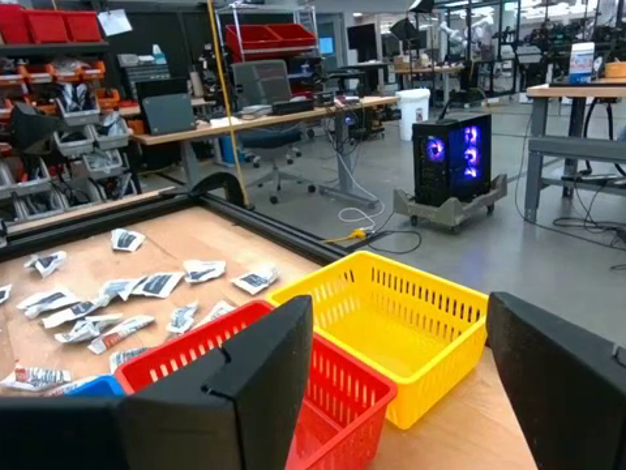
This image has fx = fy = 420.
How far laterally do the gripper fingers have to travel to be aligned with the yellow bin at (x=398, y=315)? A rough figure will do. Tell me briefly.
1 inch to the right to line up with the yellow bin at (x=398, y=315).
In the gripper frame, how far must I translate up or down so I'm aligned with the white printed packet at (x=137, y=321)? A rough figure will do. Tell me briefly.
I'd say 7 inches down.
What's the approach distance from the fingertips to the white printed packet at (x=137, y=321)? A rough figure will do. Tell me briefly.
That'd be 10 inches.
What advance is still needed to bring the fingertips level with the yellow bin at (x=398, y=315)? A rough figure will do. Tell me briefly.
Around 9 inches forward.
Align with the white printed packet at (x=137, y=321): left or right? Tell me briefly.
It's left for the white printed packet at (x=137, y=321).
